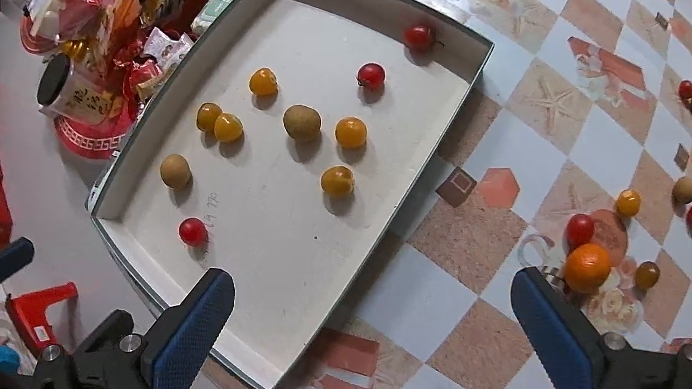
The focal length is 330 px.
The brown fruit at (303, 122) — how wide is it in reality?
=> The real width of the brown fruit at (303, 122) is roughly 26 mm.
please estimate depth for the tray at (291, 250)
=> The tray at (291, 250) lies at roughly 225 mm from the camera.
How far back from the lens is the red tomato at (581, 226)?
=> The photo places the red tomato at (581, 226) at a depth of 203 mm.
